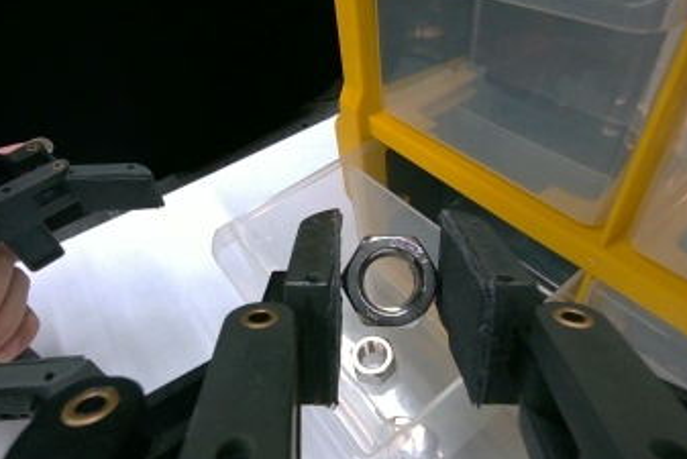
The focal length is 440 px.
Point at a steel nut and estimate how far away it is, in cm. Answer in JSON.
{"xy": [374, 360], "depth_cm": 25.4}
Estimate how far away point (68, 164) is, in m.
0.21
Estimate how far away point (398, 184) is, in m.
0.25
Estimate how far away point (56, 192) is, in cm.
21.1
